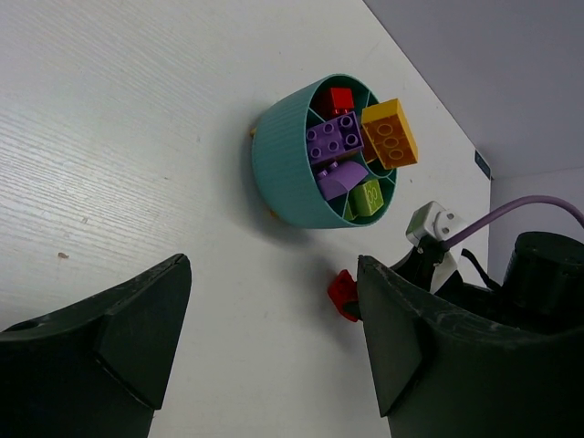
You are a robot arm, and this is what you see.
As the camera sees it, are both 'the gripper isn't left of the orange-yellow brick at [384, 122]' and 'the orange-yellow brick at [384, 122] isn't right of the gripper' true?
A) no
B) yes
A)
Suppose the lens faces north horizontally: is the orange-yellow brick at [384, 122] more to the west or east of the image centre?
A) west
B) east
B)
